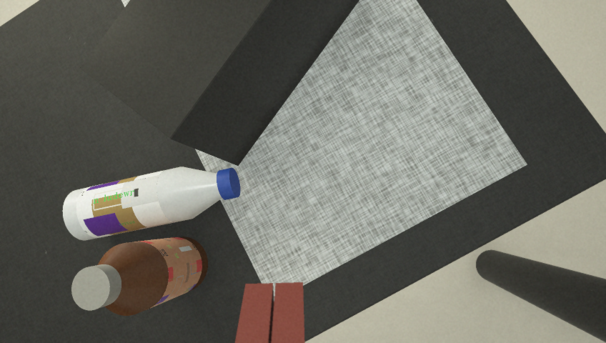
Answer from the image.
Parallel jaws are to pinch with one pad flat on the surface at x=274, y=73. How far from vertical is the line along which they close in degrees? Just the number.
90
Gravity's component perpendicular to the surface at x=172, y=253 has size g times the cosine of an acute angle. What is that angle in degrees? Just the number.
90
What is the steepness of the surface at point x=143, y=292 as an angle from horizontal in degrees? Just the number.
60
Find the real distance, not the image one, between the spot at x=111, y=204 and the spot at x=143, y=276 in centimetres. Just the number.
10
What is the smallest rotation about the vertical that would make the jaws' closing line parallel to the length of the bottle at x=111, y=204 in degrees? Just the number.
9
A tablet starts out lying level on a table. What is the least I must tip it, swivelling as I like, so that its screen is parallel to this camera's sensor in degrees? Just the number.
11
